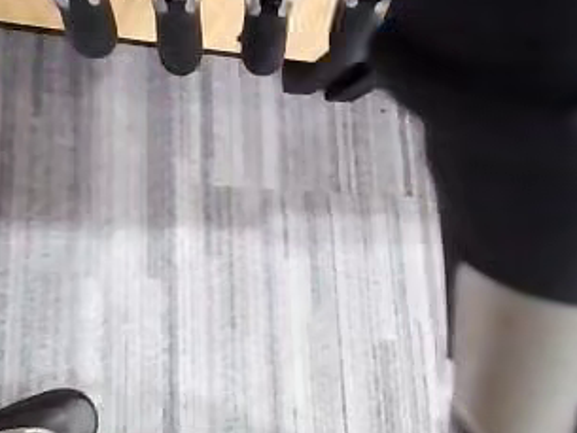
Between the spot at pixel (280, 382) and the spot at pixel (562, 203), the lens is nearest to the spot at pixel (562, 203).
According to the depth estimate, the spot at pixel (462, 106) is 6.6cm from the camera.
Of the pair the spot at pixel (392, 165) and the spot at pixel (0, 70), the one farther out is the spot at pixel (392, 165).
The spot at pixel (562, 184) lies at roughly 6.4cm from the camera.
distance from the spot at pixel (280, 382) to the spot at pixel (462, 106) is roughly 60.9cm
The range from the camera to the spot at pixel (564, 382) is 8.3cm.
